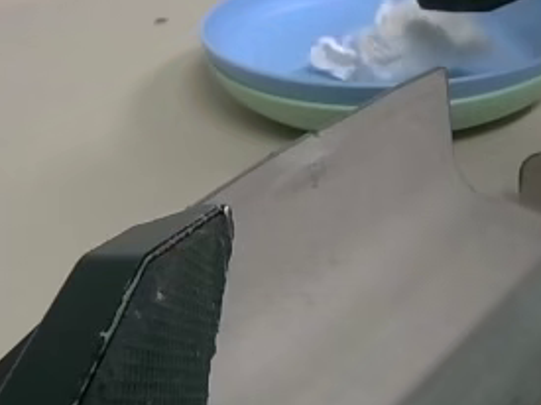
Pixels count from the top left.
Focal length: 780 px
the spot at pixel (x=130, y=258) range from camera (m)	0.080
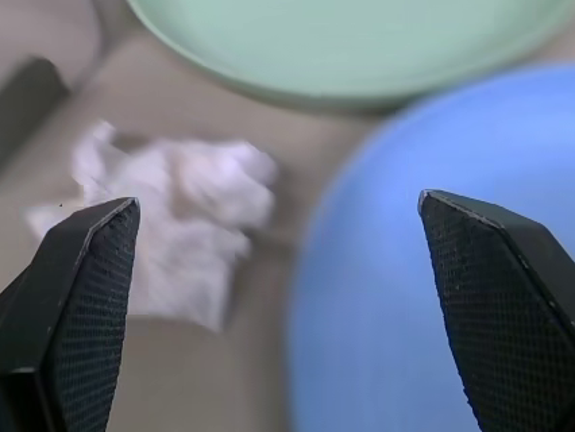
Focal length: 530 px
the spot at pixel (x=244, y=173) range from camera (m)	0.177
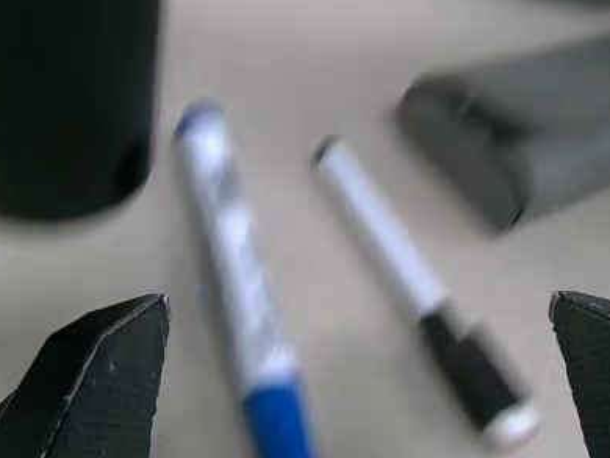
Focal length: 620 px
the spot at pixel (x=150, y=22) range from camera (m)	0.144
